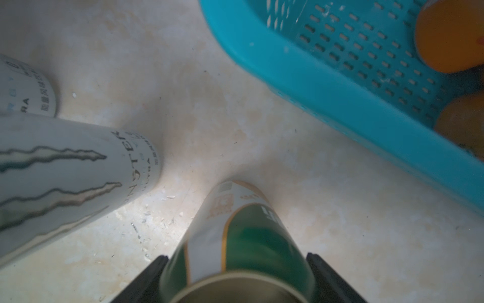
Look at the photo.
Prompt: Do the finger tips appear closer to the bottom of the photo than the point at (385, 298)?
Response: No.

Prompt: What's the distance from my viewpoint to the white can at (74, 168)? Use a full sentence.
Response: From the lens, the white can at (74, 168) is about 7.1 cm away.

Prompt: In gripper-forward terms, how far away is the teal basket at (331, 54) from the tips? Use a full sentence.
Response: Projected onto the approach axis, the distance from the fingertips to the teal basket comes to 11.4 cm.

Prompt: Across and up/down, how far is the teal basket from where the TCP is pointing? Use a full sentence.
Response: To aim the arm at the teal basket, jog it 8.2 cm to the right and 10.0 cm up.

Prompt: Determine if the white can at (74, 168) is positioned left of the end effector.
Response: Yes

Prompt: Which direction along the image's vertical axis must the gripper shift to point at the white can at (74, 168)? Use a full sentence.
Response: Judging by the wrist camera, the tool tip reaches alignment with the white can at (74, 168) by moving up.

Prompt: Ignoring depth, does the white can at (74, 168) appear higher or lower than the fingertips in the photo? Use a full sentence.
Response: The white can at (74, 168) is higher in the photo.

